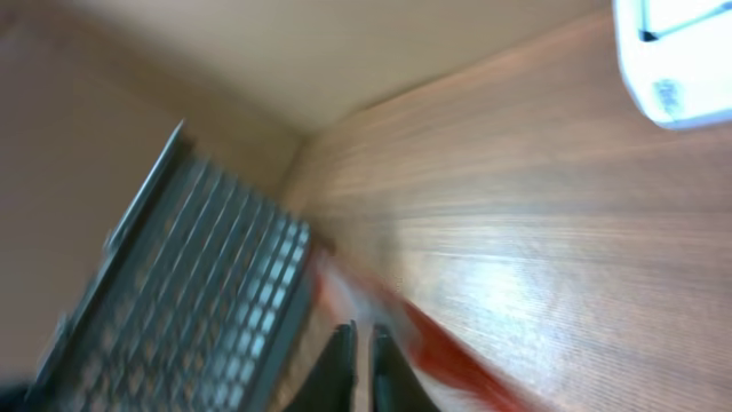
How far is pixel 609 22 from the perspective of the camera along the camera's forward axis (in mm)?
364

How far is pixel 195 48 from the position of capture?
0.80m

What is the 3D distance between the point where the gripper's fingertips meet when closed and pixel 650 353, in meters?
0.22

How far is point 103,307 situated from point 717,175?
1.830ft

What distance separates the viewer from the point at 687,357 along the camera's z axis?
210 millimetres

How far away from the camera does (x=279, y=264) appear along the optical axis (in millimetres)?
538

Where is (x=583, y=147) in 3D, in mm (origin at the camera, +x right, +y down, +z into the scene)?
(194, -51, 324)

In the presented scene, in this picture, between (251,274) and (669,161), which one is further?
(251,274)

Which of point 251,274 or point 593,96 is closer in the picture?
point 593,96

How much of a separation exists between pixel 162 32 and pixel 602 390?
0.93 meters

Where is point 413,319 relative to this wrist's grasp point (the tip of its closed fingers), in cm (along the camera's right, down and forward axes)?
(5.3, 8.5, 29.2)

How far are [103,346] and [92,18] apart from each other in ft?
2.35

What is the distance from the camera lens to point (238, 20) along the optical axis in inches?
25.27

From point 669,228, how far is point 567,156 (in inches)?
4.22

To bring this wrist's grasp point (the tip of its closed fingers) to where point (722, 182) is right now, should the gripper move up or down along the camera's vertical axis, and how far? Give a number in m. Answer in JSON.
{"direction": "up", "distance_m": 0.049}

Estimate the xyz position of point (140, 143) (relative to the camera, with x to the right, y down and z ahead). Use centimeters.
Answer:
(-49.0, -13.5, 81.2)

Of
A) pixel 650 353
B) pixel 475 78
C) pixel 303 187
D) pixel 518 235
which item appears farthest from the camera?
pixel 303 187

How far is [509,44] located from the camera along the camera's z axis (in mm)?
466

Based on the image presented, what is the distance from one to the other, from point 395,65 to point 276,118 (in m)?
0.44

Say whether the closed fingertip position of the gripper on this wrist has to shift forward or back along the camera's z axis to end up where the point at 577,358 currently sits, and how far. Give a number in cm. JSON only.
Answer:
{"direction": "forward", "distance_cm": 15.8}

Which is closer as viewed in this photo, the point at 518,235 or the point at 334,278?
the point at 518,235

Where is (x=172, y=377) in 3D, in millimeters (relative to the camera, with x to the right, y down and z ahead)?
(-236, 213, 456)

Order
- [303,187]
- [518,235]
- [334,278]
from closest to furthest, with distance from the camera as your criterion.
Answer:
1. [518,235]
2. [334,278]
3. [303,187]

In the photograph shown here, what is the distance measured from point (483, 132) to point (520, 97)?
0.05 metres

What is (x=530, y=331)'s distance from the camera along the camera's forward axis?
11.26 inches

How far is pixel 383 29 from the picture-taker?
0.53 metres

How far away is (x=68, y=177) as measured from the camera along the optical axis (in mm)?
745
